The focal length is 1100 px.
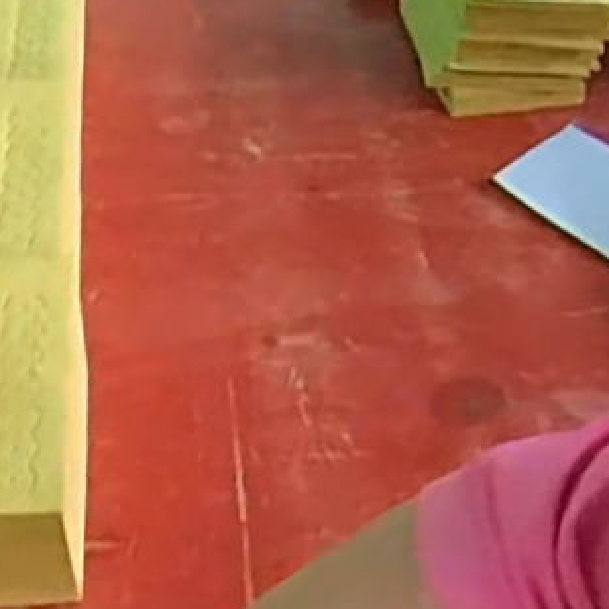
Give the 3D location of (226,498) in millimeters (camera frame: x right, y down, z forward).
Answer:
(-45, 113, 646)

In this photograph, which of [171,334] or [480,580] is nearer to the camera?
[480,580]

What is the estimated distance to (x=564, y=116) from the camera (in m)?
0.921

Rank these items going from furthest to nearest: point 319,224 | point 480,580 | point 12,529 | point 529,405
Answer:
point 319,224
point 529,405
point 12,529
point 480,580

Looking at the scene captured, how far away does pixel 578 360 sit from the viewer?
28.77 inches

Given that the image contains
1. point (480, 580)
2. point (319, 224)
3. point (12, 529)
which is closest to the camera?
point (480, 580)

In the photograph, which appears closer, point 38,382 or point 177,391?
point 38,382

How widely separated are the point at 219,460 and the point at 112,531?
0.079 m

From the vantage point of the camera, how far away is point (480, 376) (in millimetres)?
716

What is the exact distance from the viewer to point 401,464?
65.4cm

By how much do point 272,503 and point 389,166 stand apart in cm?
33.6

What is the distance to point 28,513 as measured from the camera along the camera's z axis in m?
0.510

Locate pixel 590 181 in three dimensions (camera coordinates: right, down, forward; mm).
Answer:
(218, -94, 856)

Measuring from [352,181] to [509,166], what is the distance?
121 mm

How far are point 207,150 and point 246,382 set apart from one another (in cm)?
23.7

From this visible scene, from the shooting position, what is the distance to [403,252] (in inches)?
31.20

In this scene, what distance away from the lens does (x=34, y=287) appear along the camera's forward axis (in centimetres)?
59.3

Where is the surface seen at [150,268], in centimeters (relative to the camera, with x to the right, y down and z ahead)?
(-10.8, -2.5, 76.5)

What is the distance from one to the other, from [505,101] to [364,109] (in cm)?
11.7

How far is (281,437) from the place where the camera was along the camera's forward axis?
67.7 centimetres

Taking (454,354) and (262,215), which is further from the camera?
(262,215)

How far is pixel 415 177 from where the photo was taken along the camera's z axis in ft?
2.801

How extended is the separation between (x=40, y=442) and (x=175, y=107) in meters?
0.417
